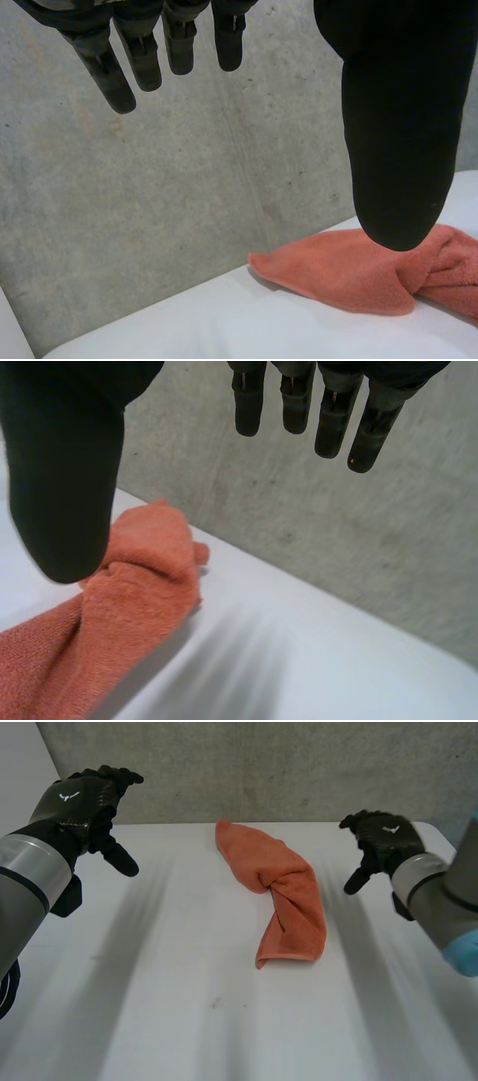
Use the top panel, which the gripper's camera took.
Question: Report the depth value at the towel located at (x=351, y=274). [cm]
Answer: 47.9

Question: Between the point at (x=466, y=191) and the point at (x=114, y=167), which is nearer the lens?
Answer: point at (x=114, y=167)

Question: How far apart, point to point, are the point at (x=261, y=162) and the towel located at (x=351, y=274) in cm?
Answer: 34.6

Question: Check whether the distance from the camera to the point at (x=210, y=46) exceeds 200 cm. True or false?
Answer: False.

